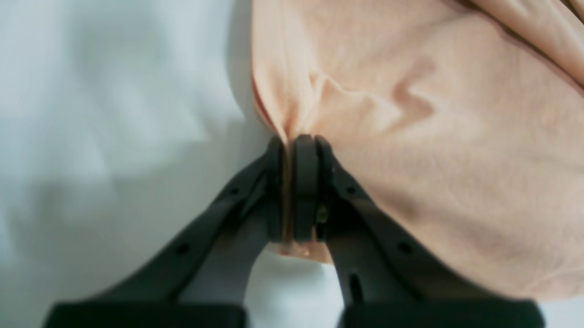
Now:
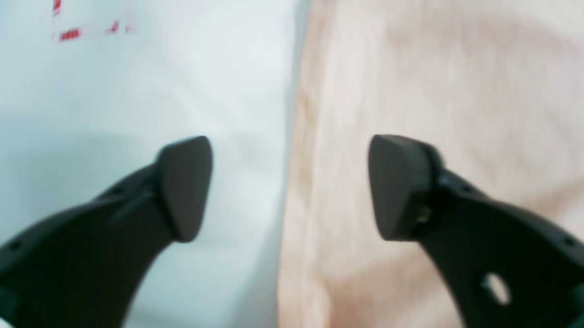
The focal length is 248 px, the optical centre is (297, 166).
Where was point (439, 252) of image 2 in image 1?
on the gripper
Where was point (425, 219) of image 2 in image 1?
on the gripper
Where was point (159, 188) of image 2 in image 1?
on the gripper
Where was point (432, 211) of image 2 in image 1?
on the gripper
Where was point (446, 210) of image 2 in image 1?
on the gripper
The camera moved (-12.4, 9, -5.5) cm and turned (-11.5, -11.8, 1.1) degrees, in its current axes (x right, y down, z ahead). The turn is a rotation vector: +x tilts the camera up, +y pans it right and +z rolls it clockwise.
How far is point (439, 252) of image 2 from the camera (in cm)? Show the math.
Same point in image 1: it moves with the camera, so can't triangulate
Estimated depth ≈ 7.3 cm
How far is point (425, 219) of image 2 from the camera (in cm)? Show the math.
Same point in image 1: it moves with the camera, so can't triangulate
Estimated depth ≈ 7.6 cm
